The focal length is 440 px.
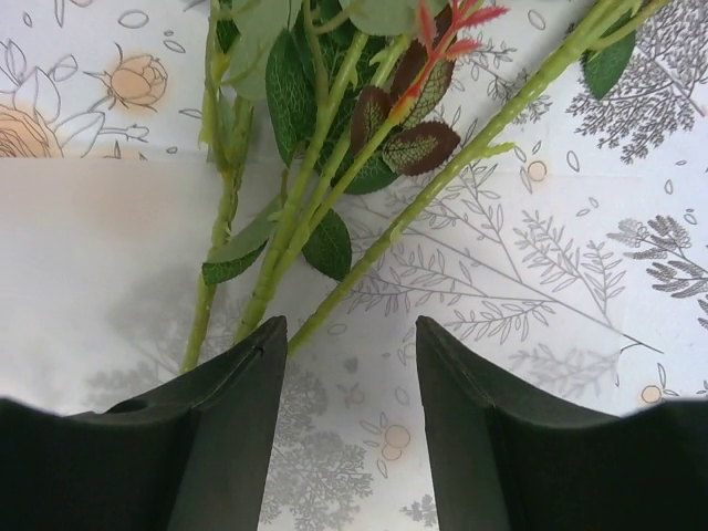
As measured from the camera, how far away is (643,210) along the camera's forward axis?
0.166 metres

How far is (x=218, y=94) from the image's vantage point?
0.128 metres

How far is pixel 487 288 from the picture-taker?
16.8 cm

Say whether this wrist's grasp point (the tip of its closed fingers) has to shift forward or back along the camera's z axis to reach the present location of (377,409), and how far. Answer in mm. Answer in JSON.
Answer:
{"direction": "forward", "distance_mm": 26}

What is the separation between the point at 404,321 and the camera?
0.555 feet

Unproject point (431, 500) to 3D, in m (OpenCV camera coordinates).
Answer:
(0.033, 0.098, 0.184)

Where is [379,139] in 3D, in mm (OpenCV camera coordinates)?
(8, -39, 130)

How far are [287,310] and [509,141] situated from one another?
10.4 centimetres

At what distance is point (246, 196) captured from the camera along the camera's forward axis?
0.513 ft

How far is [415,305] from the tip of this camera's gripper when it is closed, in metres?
0.032

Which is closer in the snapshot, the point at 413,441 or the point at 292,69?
the point at 292,69

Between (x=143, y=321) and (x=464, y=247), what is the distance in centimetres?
12.5

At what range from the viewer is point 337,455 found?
0.584 ft

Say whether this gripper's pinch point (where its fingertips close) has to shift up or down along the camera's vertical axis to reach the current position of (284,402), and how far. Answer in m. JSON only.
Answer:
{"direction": "down", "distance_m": 0.033}

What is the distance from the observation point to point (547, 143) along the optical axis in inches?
6.27

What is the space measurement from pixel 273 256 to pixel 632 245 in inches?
5.41

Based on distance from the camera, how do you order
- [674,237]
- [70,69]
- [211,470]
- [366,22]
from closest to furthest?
[211,470] < [366,22] < [70,69] < [674,237]

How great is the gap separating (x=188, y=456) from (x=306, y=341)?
10.5 centimetres

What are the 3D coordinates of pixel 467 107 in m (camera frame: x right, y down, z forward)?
(0.041, -0.058, 0.155)

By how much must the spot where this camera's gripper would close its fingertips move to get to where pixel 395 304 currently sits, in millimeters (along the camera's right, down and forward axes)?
(17, -6, 18)

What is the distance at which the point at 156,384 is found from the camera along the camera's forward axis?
168 mm

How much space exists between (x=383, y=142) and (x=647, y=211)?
109 mm

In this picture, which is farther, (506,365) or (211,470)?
(506,365)

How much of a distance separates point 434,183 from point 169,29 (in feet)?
0.344

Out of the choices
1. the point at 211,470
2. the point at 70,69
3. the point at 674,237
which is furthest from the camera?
the point at 674,237

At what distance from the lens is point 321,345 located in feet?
0.554

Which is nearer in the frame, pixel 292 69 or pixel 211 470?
pixel 211 470
